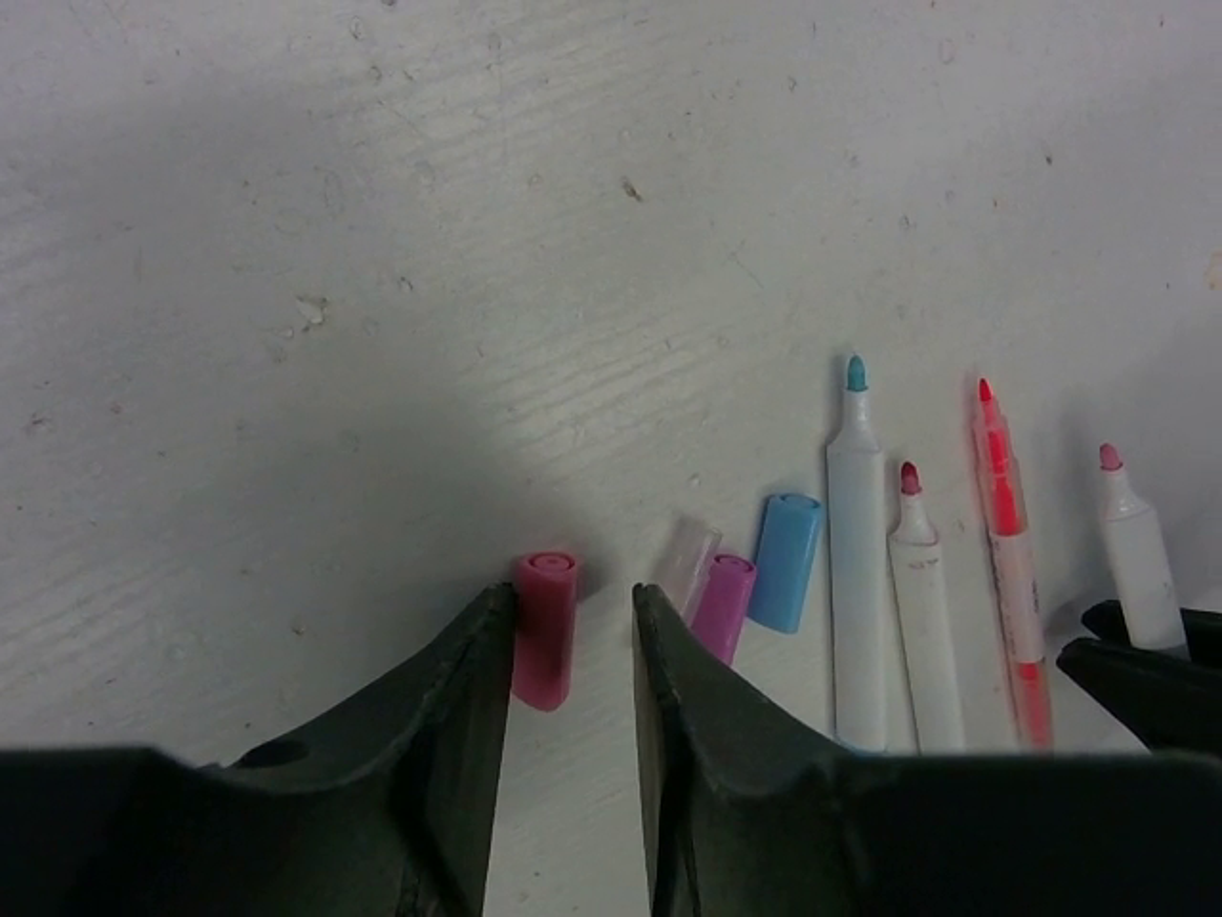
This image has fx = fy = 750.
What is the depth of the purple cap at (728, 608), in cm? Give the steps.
Physical span ≈ 1.0 cm
Opposite edges: (702, 601), (746, 614)
Span in pixels = √((746 − 702)² + (614 − 601)²) = 46 px
Distance = focal length × physical span ÷ span in pixels = 750 × 1.0 ÷ 46 = 16.3 cm
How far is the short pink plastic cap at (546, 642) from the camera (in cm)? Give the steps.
Physical span ≈ 3.3 cm
Opposite edges: (546, 553), (546, 711)
Span in pixels = 711 − 553 = 158 px
Distance = focal length × physical span ÷ span in pixels = 750 × 3.3 ÷ 158 = 15.7 cm
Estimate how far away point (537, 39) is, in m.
0.120
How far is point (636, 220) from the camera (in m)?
0.136
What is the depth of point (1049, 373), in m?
0.194
